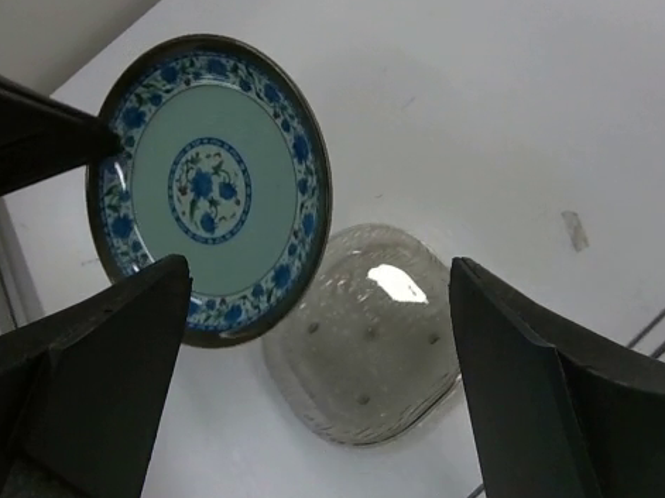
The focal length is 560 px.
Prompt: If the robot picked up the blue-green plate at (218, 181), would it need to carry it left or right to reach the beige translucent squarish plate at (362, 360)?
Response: right

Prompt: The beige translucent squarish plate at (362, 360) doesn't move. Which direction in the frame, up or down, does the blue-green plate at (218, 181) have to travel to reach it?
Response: down

